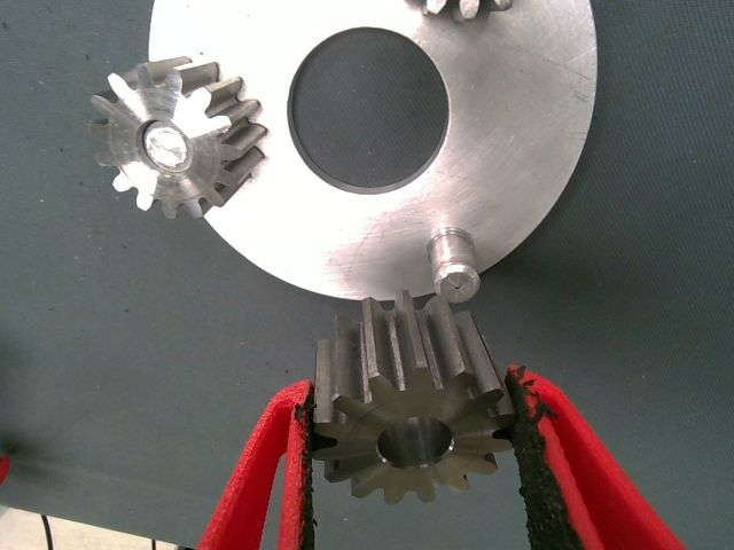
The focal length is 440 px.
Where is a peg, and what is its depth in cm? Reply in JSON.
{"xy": [450, 264], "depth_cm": 13.9}
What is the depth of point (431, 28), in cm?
12.5
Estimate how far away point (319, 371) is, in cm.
9.3
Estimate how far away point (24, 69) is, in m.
0.141
